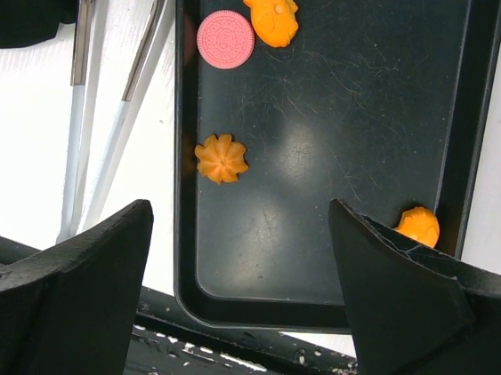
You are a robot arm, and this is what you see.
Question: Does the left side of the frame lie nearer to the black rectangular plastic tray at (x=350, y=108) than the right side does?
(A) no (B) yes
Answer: (A)

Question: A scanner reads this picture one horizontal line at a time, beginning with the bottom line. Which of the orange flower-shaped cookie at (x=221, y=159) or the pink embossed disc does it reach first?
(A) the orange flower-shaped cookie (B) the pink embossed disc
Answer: (A)

